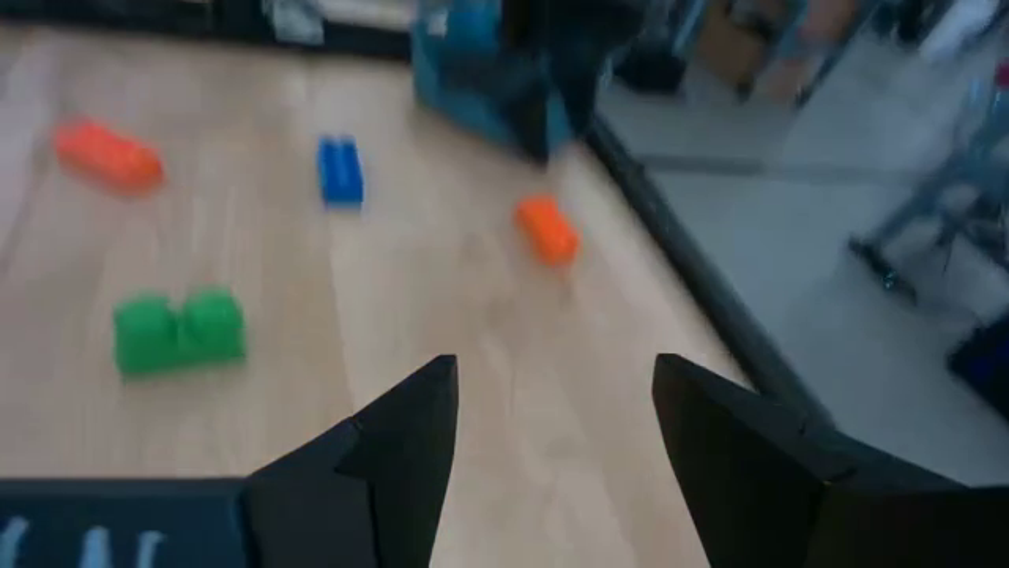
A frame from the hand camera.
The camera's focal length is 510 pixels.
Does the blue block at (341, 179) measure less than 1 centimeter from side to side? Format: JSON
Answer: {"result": false}
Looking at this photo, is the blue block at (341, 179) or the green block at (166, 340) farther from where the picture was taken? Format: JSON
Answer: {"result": "blue block"}
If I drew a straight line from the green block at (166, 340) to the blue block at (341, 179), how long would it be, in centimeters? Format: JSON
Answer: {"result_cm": 18.3}
